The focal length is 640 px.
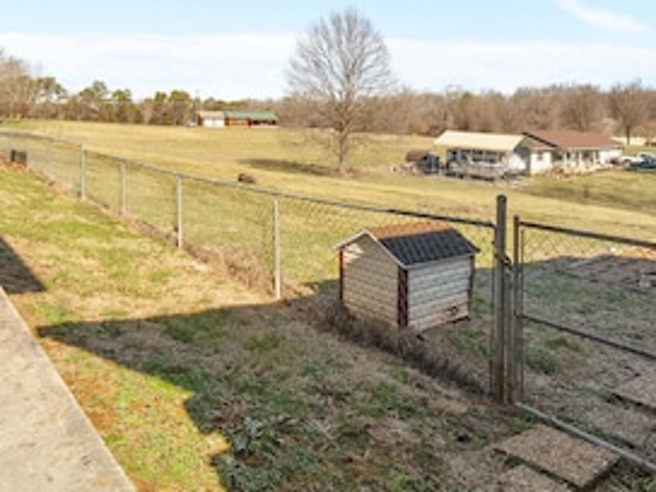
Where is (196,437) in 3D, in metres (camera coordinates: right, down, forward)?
(-0.73, 1.04, 3.87)

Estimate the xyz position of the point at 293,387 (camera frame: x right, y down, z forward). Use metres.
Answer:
(-0.23, 0.94, 4.74)

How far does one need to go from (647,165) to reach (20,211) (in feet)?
153

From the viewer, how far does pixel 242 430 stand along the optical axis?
4.00 metres

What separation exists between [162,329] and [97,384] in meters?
1.33

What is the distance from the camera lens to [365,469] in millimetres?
3711

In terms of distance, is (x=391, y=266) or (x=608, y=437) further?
(x=391, y=266)

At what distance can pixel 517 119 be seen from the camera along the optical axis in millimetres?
64411

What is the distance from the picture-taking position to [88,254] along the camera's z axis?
8082 millimetres

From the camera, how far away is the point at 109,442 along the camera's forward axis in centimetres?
373

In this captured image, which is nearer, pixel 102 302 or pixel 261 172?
pixel 102 302

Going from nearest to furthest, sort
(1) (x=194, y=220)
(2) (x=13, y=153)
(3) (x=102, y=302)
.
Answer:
1. (3) (x=102, y=302)
2. (1) (x=194, y=220)
3. (2) (x=13, y=153)

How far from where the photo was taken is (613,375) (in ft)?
20.1

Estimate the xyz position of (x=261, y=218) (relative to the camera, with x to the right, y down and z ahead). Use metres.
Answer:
(-1.61, -0.81, 16.01)

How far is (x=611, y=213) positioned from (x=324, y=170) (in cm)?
1716

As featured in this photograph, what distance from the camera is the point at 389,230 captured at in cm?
715

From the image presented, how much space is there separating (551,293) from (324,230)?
6.41 metres

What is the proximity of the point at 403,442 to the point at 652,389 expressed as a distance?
9.22 ft

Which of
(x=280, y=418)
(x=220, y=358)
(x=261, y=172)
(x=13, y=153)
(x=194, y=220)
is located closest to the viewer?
(x=280, y=418)

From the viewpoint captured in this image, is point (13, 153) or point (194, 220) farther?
point (13, 153)

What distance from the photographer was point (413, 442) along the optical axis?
410cm

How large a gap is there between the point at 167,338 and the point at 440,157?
134 ft

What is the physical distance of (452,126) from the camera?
66.2 m
